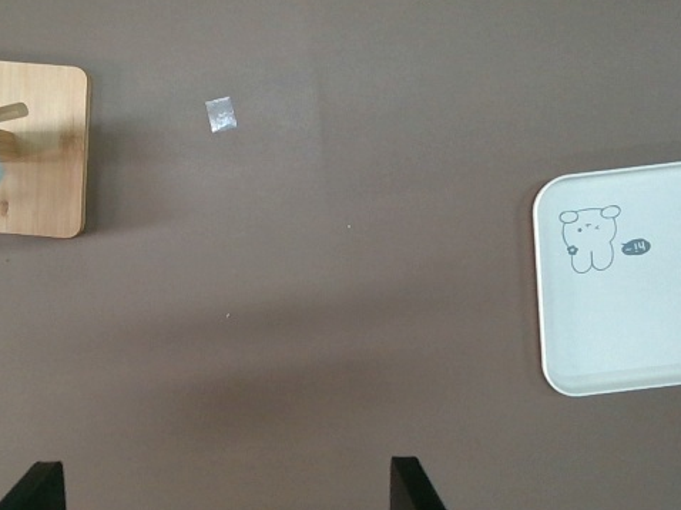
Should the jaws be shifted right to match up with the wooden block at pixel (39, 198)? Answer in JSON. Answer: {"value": false}
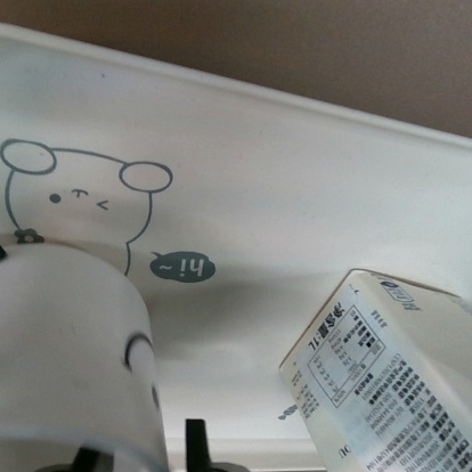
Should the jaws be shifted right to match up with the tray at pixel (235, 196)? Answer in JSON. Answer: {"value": true}
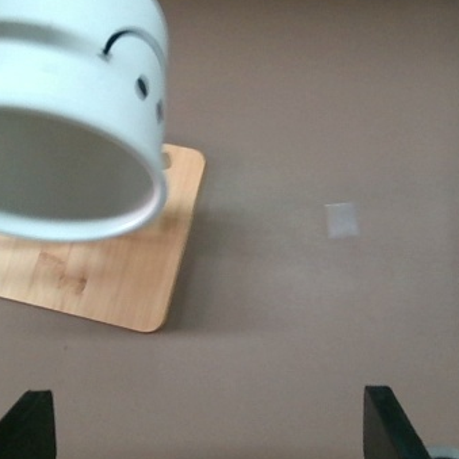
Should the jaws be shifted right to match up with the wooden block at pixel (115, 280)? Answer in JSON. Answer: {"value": false}
